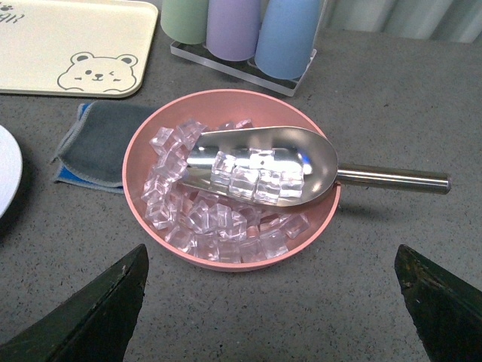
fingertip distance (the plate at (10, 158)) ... 0.352 m
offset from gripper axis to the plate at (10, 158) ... 0.264 m left; 0.070 m down
